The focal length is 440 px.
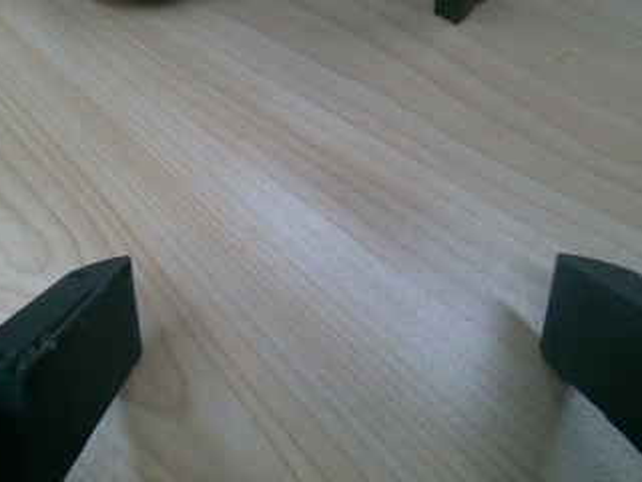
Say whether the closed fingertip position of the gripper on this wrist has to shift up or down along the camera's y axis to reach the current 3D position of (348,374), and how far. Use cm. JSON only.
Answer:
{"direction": "down", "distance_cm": 2.4}

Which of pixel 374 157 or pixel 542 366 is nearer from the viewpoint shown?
pixel 542 366

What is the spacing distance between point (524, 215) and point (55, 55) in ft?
0.547

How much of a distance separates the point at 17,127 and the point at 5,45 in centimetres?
4.5

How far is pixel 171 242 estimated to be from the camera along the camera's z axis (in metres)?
0.116

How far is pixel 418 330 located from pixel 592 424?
0.038 metres

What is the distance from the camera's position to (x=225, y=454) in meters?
0.094

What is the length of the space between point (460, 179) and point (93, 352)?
4.14 inches

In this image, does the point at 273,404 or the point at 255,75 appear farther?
the point at 255,75

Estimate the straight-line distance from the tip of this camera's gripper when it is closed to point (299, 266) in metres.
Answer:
0.008

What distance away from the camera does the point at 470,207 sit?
12.5 centimetres

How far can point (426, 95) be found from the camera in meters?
0.145

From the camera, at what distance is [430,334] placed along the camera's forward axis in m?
0.108

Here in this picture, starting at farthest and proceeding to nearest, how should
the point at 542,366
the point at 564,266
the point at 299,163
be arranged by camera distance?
the point at 299,163 → the point at 542,366 → the point at 564,266

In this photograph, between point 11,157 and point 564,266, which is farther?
point 11,157

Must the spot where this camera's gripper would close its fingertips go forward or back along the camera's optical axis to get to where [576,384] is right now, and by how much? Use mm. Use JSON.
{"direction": "back", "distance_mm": 30}

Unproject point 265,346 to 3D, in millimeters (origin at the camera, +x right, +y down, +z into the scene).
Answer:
(-13, 25, 105)

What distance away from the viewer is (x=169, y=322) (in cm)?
10.6

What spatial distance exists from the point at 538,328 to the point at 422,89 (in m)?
0.083

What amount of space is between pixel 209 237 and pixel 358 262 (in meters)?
0.040

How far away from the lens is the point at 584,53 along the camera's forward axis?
0.158 meters

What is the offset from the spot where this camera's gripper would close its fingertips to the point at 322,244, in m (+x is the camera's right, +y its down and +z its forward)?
(-0.002, -0.006, 0.005)

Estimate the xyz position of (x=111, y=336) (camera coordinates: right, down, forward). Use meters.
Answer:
(-0.035, 0.016, 0.071)

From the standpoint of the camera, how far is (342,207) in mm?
123

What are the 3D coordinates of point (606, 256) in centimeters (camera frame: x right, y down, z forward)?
(7.7, 0.4, 12.1)

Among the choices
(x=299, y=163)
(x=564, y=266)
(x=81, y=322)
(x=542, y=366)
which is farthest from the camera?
(x=299, y=163)

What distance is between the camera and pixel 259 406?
9.8cm
